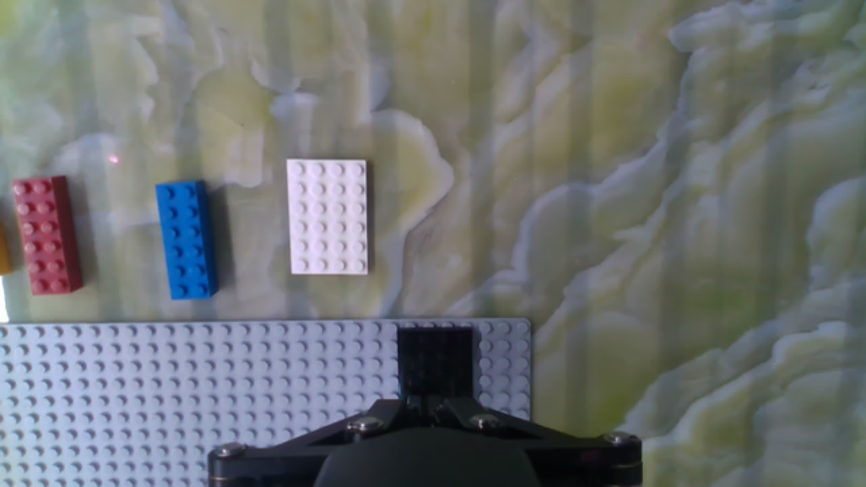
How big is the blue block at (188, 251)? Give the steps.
Actual size ~ 4.7 cm
Edge pixels: (180, 183), (195, 298)
Size in pixels = sqrt((195 - 180)**2 + (298 - 183)**2) = 116 px
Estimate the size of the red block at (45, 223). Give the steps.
Actual size ~ 4.6 cm
Edge pixels: (38, 179), (57, 294)
Size in pixels = sqrt((57 - 38)**2 + (294 - 179)**2) = 117 px
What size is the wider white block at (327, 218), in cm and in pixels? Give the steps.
Actual size ~ 4.7 cm
Edge pixels: (326, 160), (329, 274)
Size in pixels = sqrt((329 - 326)**2 + (274 - 160)**2) = 114 px
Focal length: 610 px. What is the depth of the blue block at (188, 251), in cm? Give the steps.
Distance from the camera = focal length * actual size / size in pixels = 610 * 4.7 / 116 = 24.7 cm
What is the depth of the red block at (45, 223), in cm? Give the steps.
Distance from the camera = focal length * actual size / size in pixels = 610 * 4.6 / 117 = 24.0 cm
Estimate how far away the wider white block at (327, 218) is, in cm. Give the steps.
Distance from the camera = focal length * actual size / size in pixels = 610 * 4.7 / 114 = 25.1 cm
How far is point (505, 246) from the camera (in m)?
0.26
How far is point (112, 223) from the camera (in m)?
0.26
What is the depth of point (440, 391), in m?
0.26
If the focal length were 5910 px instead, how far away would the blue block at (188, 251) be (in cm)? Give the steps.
Distance from the camera = focal length * actual size / size in pixels = 5910 * 4.7 / 116 = 239.5 cm
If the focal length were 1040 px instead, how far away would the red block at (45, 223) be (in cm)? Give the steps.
Distance from the camera = focal length * actual size / size in pixels = 1040 * 4.6 / 117 = 40.9 cm
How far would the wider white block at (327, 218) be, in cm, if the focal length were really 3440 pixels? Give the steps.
Distance from the camera = focal length * actual size / size in pixels = 3440 * 4.7 / 114 = 141.8 cm
